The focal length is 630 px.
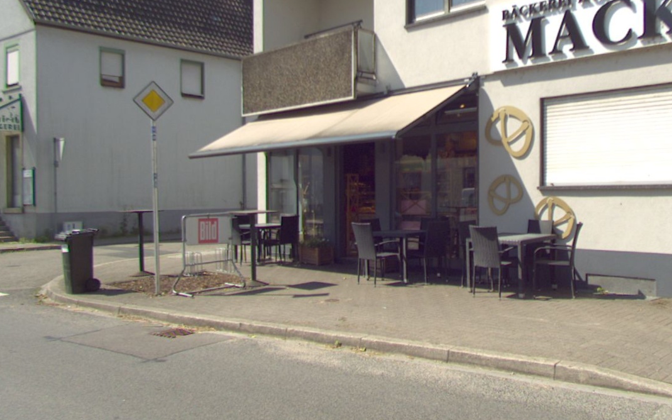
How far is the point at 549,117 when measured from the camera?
28.9 ft

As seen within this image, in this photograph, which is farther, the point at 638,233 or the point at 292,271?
the point at 292,271

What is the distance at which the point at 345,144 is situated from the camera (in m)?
9.28

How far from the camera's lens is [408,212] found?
36.6 ft

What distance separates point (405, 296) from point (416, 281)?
56.4 inches

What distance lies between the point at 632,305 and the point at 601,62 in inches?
126

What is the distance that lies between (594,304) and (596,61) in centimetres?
321

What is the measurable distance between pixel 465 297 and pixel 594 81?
3.39m

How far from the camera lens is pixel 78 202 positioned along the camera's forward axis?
72.5 feet

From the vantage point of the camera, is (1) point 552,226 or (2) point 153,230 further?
(2) point 153,230

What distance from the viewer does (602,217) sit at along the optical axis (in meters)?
8.20

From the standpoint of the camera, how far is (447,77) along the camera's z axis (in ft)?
33.1

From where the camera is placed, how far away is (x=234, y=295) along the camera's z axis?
932 centimetres

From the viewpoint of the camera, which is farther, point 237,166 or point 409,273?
point 237,166

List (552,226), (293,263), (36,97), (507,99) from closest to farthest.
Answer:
(552,226) < (507,99) < (293,263) < (36,97)

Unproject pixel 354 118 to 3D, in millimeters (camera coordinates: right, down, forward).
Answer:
(339, -1531, 10803)

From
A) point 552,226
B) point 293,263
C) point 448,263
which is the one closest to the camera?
point 552,226

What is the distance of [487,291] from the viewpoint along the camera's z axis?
872 cm

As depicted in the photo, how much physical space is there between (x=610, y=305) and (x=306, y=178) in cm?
744

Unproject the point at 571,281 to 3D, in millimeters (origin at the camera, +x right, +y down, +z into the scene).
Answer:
(3323, 990, 8529)

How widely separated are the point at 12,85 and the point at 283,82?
13904mm

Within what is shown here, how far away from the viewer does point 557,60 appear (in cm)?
853

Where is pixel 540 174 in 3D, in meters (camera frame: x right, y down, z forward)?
(3.02, -0.50, 8.93)
